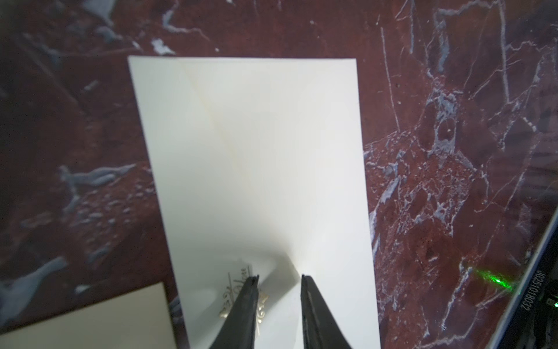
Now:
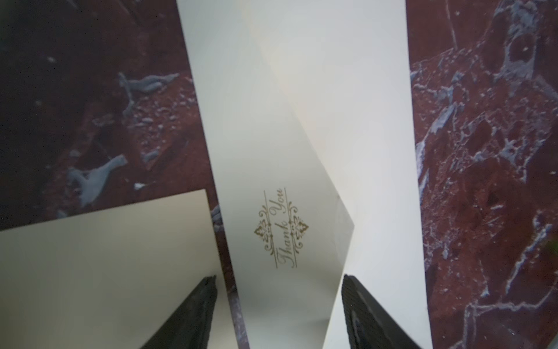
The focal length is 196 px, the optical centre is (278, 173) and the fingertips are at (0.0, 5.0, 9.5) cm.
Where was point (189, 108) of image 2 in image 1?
[146, 199]
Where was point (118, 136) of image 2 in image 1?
[56, 236]
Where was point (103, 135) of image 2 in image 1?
[36, 237]
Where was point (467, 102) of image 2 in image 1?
[408, 174]
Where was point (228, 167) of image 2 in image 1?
[185, 255]
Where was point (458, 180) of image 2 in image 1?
[403, 240]
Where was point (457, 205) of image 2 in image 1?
[403, 262]
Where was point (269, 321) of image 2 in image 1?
out of view
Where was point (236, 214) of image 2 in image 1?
[198, 299]
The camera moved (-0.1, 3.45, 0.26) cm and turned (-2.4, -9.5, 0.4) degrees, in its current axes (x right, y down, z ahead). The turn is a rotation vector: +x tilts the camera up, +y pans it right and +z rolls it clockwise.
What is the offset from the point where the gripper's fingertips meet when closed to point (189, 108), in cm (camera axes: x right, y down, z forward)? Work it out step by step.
Same point in image 1: (146, 199)
Lens distortion: small
Corrected for the turn = (146, 199) rotated by (2.4, 9.5, -0.4) degrees = (189, 189)
Parallax in y = 189 - 108 = 81 px
Pixels from centre = 189 - 173 = 16 px
Depth = (focal length * move down - pixels from centre * move ahead) / parallax = (196 * 3.45 - 16 * 0.26) / 81 = (676.2 - 4.16) / 81 = 672.04 / 81 = 8.3 cm
Right of the camera ~ -3.8 cm
Down from the camera ~ -2.6 cm
Offset = (right, down, depth) - fingertips = (-3.8, -2.6, 8.3) - (0.0, 5.0, 9.5) = (-3.8, -7.6, -1.2) cm
Between the fingers? no
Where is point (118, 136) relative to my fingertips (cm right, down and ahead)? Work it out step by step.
Same point in image 1: (56, 236)
Lens distortion: small
Corrected for the turn = (56, 236) rotated by (2.4, 9.5, -0.4) degrees = (121, 220)
Parallax in y = 220 - 136 = 84 px
Pixels from centre = 220 - 173 = 47 px
Depth = (focal length * move down - pixels from centre * move ahead) / parallax = (196 * 3.45 - 47 * 0.26) / 84 = (676.2 - 12.22) / 84 = 663.98 / 84 = 7.9 cm
Right of the camera = (x - centre x) * depth / focal length = (118 - 278) * 7.9 / 196 = -6.4 cm
Down from the camera = (y - centre y) * depth / focal length = (136 - 173) * 7.9 / 196 = -1.5 cm
Offset = (right, down, depth) - fingertips = (-6.4, -1.5, 7.9) - (0.0, 5.0, 9.5) = (-6.4, -6.5, -1.6) cm
Between the fingers? no
